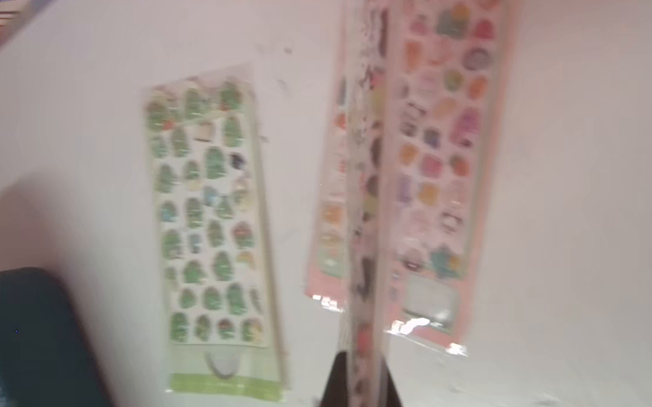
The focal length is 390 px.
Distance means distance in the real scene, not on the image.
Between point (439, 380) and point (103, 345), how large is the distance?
0.269m

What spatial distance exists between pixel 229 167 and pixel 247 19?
93 mm

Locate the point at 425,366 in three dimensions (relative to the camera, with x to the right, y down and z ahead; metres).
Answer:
(0.056, 0.083, 0.226)

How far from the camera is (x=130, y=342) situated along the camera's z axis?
13.08 inches

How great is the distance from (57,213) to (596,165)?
40.2 centimetres

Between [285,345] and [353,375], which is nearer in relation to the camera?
[353,375]

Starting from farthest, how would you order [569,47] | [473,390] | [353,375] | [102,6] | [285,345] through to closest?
1. [102,6]
2. [285,345]
3. [473,390]
4. [569,47]
5. [353,375]

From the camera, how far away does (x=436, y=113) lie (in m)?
0.205

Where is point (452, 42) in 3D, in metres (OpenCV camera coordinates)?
(0.068, -0.080, 0.197)

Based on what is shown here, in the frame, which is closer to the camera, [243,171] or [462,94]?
[462,94]

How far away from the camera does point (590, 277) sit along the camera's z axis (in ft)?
0.599

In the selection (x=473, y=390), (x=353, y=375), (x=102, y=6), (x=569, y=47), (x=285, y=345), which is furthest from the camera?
(x=102, y=6)

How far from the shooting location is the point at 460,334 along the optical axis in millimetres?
215

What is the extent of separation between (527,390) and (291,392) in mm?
141

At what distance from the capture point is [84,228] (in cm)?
34.6

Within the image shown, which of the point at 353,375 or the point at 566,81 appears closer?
the point at 353,375

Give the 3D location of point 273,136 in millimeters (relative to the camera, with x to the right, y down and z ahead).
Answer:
(-34, -42, 254)

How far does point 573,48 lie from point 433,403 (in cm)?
18.8

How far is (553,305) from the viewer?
0.192m

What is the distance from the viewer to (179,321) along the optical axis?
307 mm

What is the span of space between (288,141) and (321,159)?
0.025m

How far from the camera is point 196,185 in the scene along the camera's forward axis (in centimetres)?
28.6

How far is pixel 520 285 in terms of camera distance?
19.8cm
